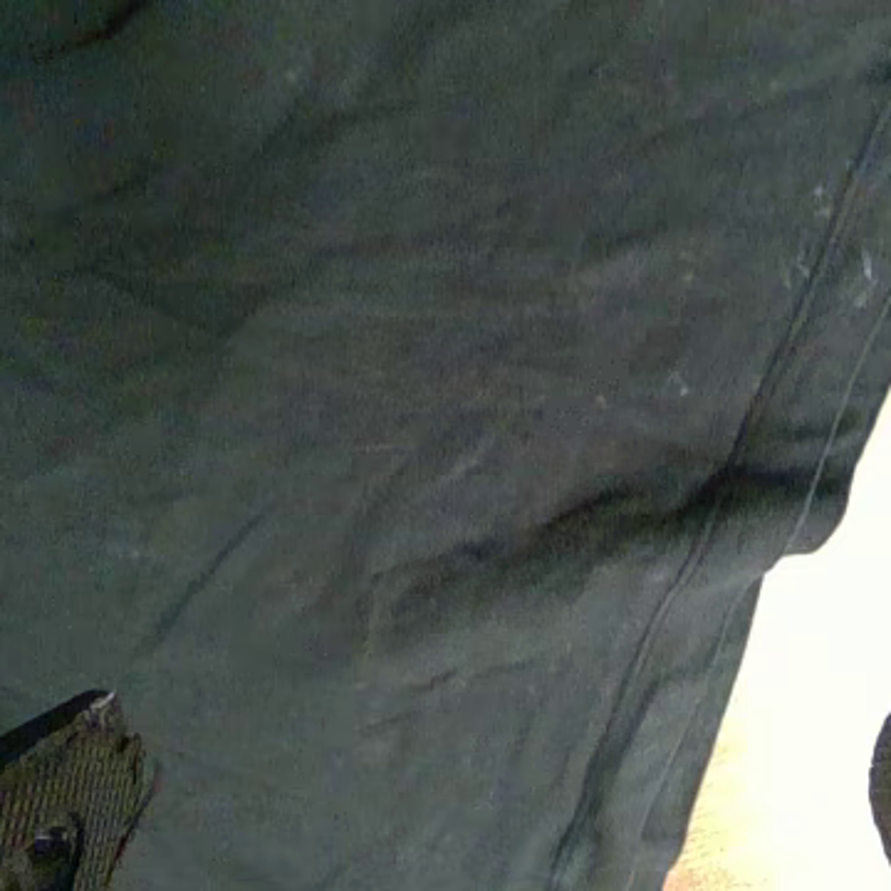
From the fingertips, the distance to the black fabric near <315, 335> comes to 6.3 inches.
